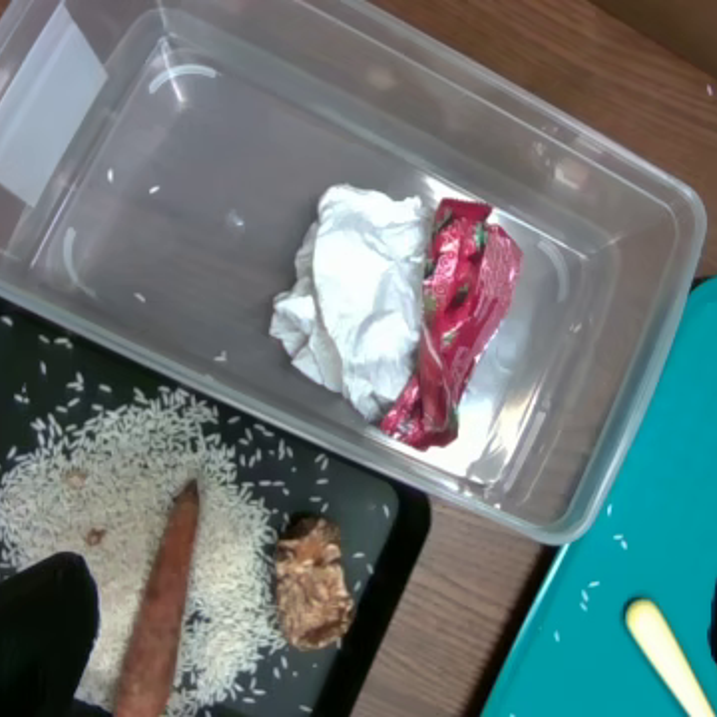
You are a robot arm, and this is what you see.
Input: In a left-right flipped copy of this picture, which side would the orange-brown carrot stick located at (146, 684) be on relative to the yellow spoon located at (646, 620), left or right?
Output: Right.
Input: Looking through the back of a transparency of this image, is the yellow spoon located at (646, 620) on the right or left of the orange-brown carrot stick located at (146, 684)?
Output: Left.
